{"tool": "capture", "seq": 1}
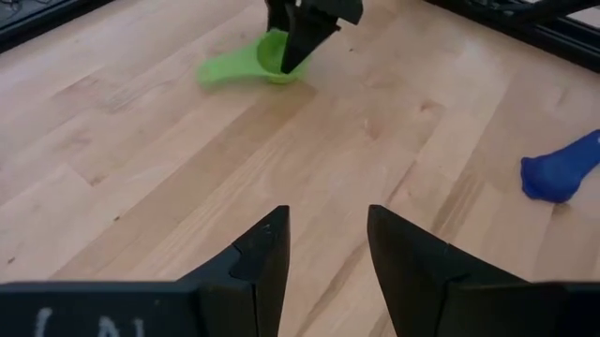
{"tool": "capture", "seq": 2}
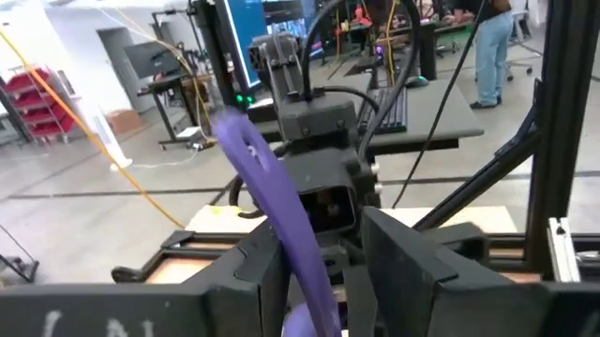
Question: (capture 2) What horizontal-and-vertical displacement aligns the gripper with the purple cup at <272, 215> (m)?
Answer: left: 0.018 m and up: 0.017 m

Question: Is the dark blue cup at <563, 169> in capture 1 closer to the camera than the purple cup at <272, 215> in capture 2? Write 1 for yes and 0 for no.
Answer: 0

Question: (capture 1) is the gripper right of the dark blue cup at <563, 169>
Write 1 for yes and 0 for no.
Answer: 0

